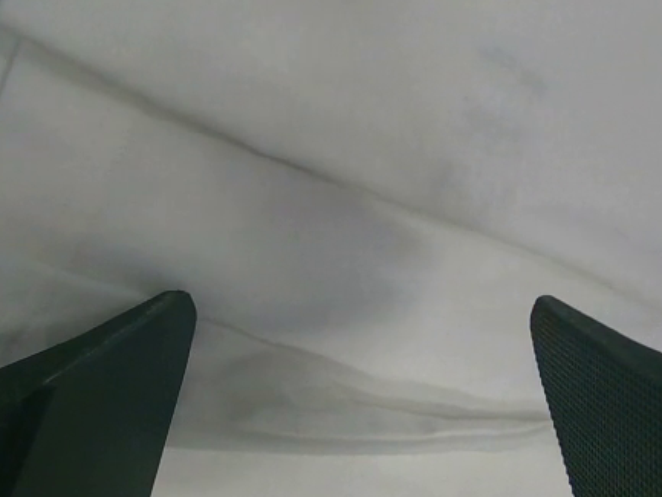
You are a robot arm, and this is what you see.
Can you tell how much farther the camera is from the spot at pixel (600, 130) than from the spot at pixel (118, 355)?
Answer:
3.1 inches
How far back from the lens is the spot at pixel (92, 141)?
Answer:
5.3 inches
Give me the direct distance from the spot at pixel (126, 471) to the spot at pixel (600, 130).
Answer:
6.6 inches
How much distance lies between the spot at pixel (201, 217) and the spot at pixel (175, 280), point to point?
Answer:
0.7 inches
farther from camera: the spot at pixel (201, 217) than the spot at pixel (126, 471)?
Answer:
Yes
